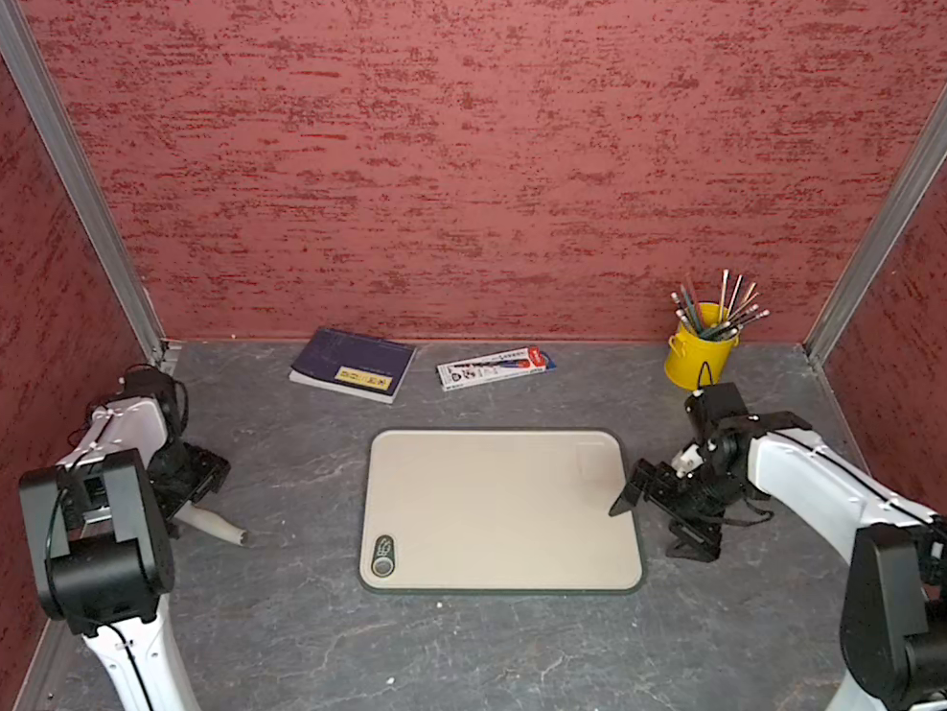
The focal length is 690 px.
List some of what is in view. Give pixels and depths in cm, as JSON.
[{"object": "dark purple book", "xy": [358, 366], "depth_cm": 118.5}, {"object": "pens in bucket", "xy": [738, 304], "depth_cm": 110.5}, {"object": "white blue pen box", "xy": [512, 363], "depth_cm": 119.2}]
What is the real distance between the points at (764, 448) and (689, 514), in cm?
17.6
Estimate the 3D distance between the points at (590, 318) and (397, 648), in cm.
65.6
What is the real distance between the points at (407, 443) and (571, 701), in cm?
44.4
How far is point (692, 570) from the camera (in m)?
0.966
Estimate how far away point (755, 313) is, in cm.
106.7
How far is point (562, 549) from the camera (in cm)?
97.3
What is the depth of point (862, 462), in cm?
114.7
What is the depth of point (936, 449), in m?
0.985
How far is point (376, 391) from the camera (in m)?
1.152
